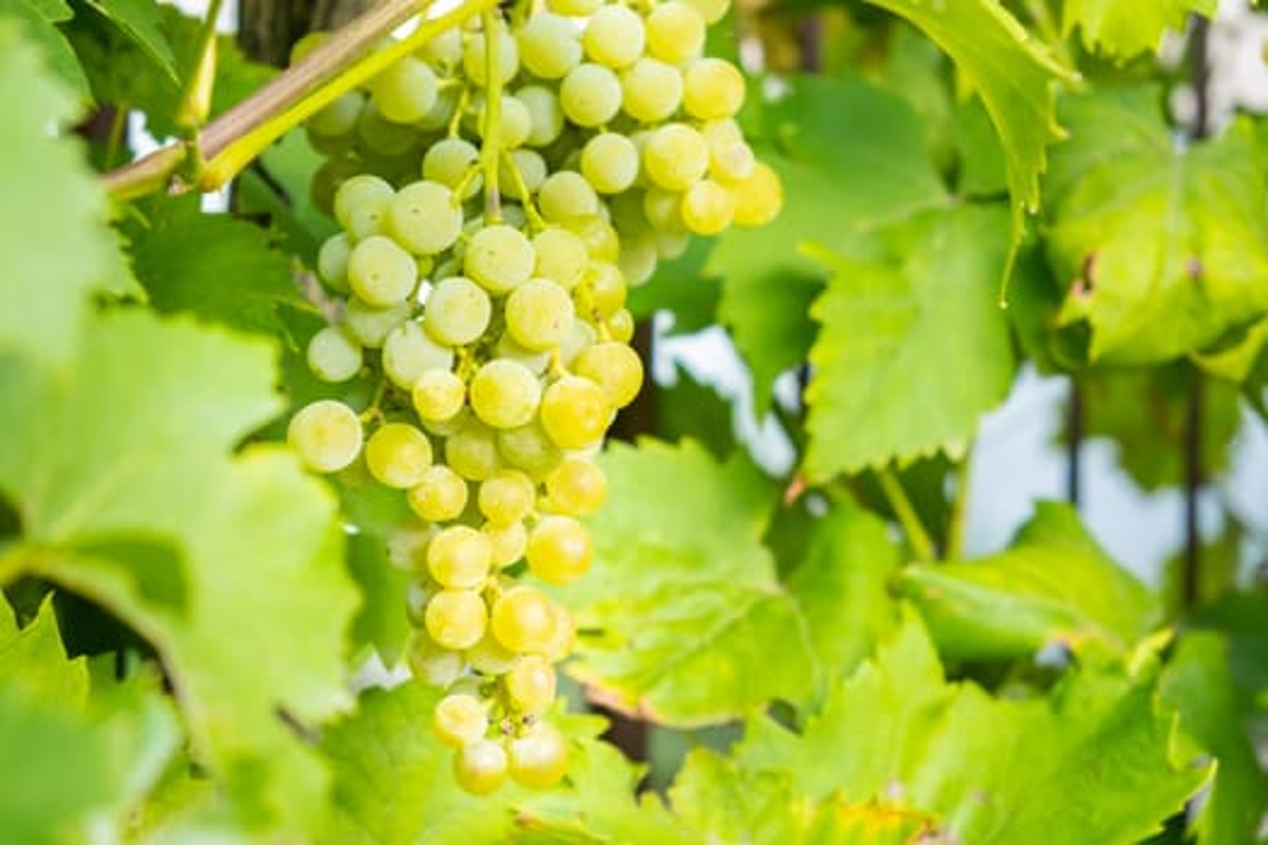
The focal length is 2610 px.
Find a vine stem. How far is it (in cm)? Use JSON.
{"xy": [906, 515], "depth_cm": 71.9}
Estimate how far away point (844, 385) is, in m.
0.64
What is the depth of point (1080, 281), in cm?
64.7
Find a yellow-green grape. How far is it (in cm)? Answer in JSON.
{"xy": [576, 414], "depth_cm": 47.4}
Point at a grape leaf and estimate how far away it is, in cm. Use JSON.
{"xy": [829, 206], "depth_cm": 67.9}
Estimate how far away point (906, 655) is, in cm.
62.5
